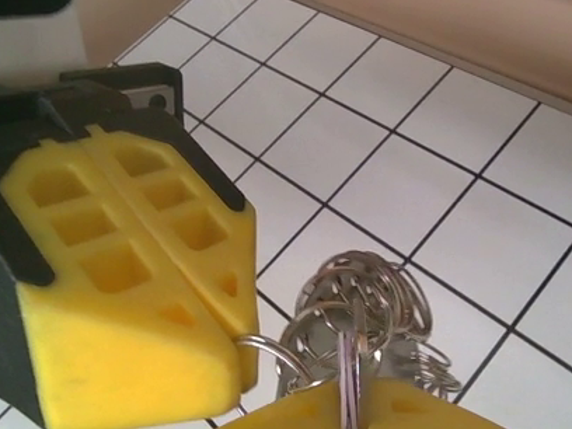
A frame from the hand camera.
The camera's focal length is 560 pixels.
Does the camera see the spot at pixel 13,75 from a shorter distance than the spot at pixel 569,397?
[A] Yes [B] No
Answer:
A
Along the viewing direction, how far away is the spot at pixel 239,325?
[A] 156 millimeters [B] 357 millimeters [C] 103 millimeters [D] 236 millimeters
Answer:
C
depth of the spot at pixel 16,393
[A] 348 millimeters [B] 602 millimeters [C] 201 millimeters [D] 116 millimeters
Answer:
D
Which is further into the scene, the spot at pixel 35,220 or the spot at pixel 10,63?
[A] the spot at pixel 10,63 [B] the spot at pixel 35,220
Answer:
A
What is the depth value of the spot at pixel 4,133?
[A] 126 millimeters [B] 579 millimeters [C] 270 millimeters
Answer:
A
